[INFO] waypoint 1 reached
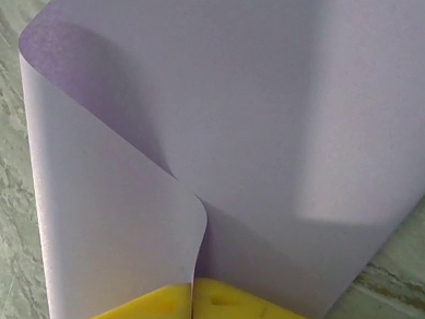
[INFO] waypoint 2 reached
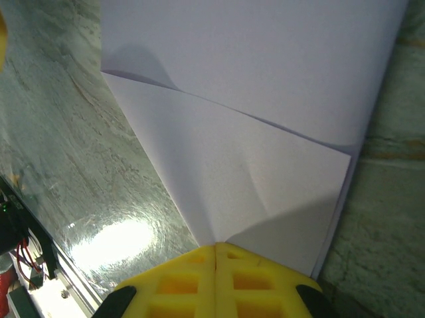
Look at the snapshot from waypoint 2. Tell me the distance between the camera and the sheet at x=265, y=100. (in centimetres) 6.4
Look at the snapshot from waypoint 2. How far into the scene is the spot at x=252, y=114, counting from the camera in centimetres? 6.8
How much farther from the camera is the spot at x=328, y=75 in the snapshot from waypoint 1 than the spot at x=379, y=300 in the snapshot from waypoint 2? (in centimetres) 2.2
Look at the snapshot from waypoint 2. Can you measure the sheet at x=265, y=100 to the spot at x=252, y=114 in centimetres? 0.6
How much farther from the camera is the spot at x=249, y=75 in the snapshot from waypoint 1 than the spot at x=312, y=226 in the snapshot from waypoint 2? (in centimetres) 2.4
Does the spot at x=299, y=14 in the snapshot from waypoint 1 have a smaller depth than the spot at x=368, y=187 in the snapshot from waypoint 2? No.
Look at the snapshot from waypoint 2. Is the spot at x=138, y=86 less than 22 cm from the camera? Yes.
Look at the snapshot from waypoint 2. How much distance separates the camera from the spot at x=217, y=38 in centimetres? 6.9
